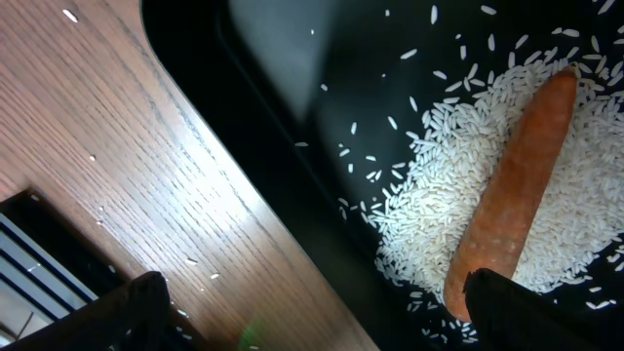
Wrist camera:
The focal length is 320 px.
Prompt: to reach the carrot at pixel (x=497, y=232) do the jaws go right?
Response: yes

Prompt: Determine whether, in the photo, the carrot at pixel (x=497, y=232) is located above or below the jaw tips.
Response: above

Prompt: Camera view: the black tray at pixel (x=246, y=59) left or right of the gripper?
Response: left

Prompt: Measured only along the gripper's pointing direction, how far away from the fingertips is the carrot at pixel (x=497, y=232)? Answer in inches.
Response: 1.8 inches

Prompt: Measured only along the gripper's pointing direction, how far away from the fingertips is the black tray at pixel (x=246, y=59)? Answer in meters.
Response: 0.083 meters

